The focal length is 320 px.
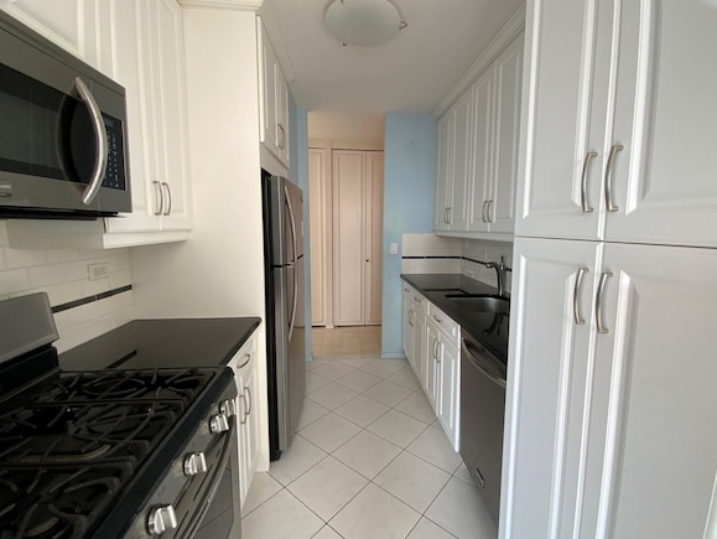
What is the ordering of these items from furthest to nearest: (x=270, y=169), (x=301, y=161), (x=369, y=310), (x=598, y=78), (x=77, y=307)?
1. (x=369, y=310)
2. (x=301, y=161)
3. (x=270, y=169)
4. (x=77, y=307)
5. (x=598, y=78)

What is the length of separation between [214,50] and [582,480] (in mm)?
2210

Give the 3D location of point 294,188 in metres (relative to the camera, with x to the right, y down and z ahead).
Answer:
(-0.41, -0.53, 2.08)

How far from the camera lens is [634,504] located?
643 millimetres

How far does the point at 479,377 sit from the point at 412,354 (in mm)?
1481

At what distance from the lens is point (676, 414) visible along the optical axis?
555 mm

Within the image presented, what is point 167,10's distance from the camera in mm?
1414

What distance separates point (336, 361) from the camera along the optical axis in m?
3.44

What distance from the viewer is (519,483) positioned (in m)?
1.06

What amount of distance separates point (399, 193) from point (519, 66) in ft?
5.63

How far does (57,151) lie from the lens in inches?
32.1

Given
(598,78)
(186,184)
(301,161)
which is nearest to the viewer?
(598,78)

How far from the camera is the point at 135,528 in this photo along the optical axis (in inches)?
25.1

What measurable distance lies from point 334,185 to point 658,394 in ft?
13.7

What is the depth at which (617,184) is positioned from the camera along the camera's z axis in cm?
65

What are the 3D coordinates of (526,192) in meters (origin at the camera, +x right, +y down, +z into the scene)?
(0.55, -0.25, 0.99)

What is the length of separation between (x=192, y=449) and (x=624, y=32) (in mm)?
1447

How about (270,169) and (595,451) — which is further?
(270,169)

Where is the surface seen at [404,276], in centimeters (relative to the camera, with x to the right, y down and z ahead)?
(47, 7, 316)

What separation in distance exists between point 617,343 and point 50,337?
1.64 metres

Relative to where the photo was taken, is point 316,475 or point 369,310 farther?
point 369,310

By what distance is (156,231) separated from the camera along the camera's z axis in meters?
1.35
